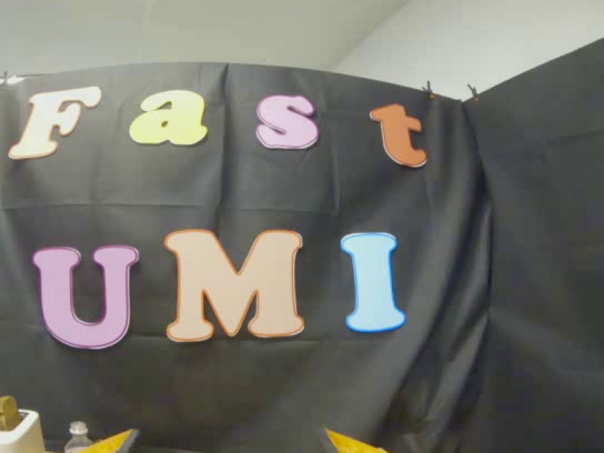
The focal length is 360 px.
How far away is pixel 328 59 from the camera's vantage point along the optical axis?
2.574 m

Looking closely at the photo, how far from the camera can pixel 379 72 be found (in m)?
2.123

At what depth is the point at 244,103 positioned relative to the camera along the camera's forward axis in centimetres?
117.5

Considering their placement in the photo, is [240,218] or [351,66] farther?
[351,66]

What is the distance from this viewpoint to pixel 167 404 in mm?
755

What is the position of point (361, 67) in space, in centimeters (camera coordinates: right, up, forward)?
(46.2, 131.3, 234.4)

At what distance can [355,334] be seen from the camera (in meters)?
0.928

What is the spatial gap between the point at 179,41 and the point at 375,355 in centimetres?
244.4

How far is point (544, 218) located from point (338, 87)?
88.6 cm

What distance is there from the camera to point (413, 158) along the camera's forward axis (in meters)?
1.241

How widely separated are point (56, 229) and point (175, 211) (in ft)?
1.151

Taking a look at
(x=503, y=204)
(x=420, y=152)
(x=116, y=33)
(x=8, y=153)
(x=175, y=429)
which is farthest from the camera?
(x=116, y=33)

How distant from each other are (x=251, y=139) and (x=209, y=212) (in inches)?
12.66

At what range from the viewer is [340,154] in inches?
46.06

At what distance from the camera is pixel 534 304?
89.4 centimetres

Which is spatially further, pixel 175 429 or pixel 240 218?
pixel 240 218

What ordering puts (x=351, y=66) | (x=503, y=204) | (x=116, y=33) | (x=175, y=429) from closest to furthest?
1. (x=175, y=429)
2. (x=503, y=204)
3. (x=116, y=33)
4. (x=351, y=66)

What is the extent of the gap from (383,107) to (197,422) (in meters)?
1.351

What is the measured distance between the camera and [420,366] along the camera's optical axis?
92.2 centimetres

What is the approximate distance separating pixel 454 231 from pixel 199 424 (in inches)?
39.01

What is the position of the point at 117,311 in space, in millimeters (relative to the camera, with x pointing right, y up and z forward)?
(-467, -236, 814)

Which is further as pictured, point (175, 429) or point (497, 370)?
point (497, 370)

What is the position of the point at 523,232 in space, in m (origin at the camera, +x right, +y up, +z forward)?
(0.710, 0.017, 1.010)
